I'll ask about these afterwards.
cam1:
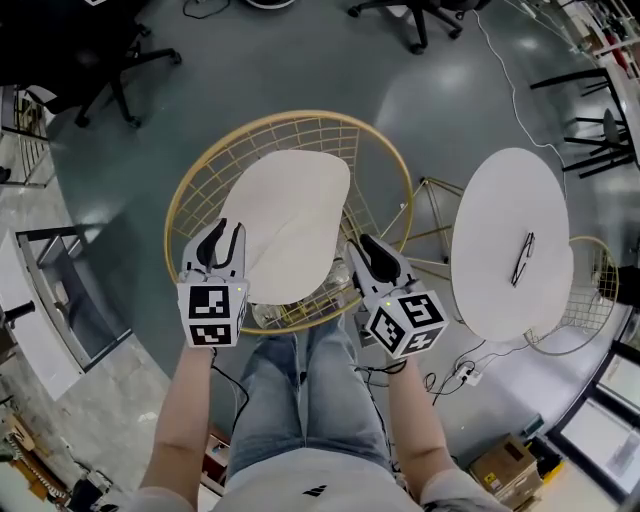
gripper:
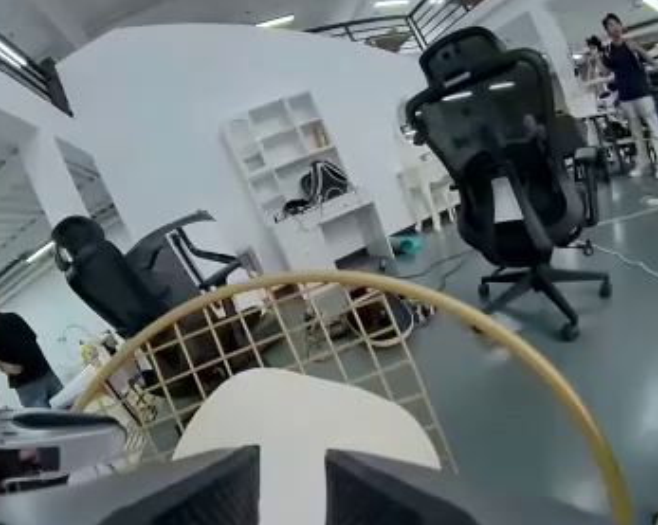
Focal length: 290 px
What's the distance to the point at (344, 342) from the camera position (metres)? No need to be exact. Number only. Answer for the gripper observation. 1.6
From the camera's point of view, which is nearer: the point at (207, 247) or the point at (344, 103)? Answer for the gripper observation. point at (207, 247)
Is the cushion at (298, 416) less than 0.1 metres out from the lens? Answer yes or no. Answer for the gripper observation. no
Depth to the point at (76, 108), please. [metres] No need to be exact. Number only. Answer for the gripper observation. 2.2
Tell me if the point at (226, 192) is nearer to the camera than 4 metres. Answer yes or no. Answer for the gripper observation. yes
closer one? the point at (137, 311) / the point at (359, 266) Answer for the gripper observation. point at (137, 311)
